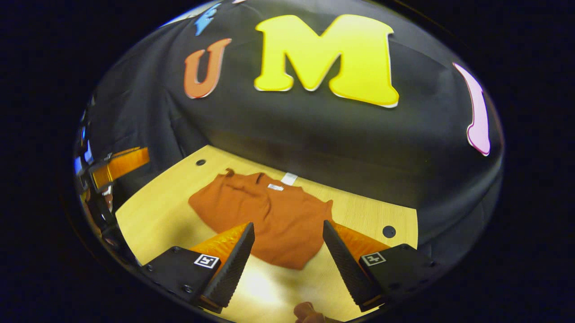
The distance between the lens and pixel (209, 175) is 575 mm.
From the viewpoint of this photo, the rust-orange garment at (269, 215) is 400 mm away.
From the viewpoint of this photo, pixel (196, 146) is 775 mm away.
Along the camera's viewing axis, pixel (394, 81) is 220 mm out.
